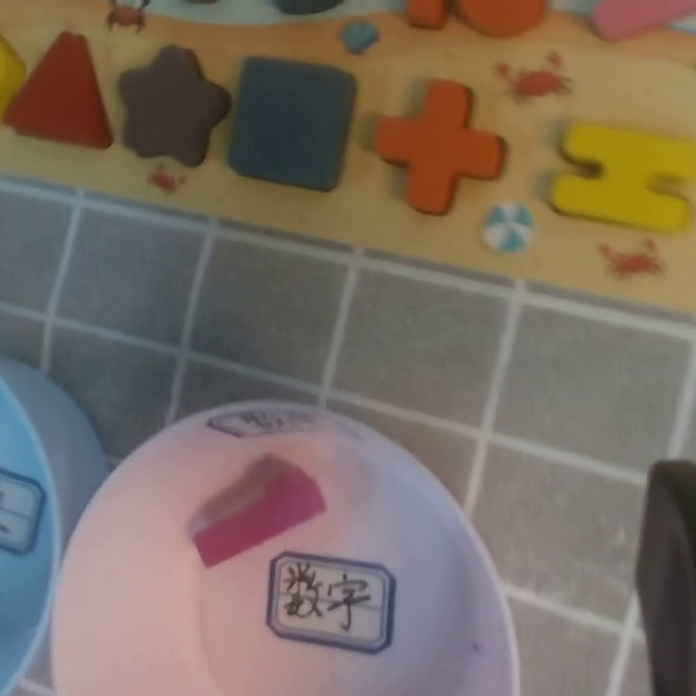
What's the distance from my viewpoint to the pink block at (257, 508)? 25.9cm
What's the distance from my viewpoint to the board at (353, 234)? 25.5cm
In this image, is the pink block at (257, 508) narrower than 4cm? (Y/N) Y
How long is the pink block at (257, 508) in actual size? 4.1cm
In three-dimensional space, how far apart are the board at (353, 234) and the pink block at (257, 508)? 8.6cm
